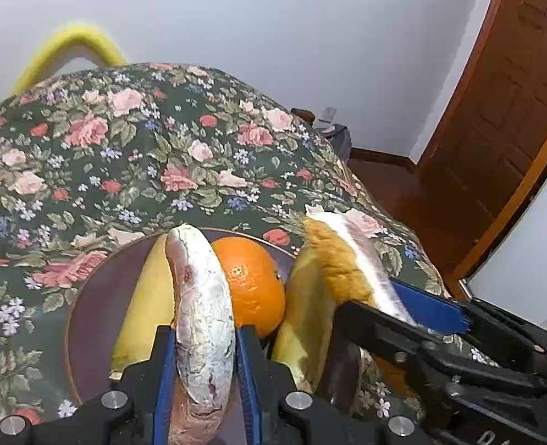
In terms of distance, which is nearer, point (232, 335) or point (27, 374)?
point (232, 335)

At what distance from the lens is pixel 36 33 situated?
889 mm

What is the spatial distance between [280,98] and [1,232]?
1.519 m

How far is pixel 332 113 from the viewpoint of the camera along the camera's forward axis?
1.803 meters

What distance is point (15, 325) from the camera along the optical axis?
15.8 cm

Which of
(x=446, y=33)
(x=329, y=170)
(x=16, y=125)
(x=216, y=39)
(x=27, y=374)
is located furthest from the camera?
(x=446, y=33)

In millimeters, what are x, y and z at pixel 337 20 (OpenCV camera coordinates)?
(351, -967, 1403)

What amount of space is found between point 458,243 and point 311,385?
1.947m

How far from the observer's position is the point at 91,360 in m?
0.162

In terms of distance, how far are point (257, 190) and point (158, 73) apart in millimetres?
285

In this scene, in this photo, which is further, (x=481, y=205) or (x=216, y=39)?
(x=481, y=205)

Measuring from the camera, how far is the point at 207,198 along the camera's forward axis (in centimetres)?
39.3

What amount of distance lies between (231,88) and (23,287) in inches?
19.66

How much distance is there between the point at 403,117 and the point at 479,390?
7.331 feet

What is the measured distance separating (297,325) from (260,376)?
0.115m

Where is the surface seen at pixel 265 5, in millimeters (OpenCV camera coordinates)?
(12, -926, 1236)

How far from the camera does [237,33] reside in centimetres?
128.3

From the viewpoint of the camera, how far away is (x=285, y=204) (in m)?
0.403

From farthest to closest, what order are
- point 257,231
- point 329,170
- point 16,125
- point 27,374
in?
point 329,170 → point 16,125 → point 257,231 → point 27,374

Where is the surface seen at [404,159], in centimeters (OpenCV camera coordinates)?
(97.0, -46.1, 231.5)

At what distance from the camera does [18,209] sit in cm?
28.1

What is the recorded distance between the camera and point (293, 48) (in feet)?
4.715
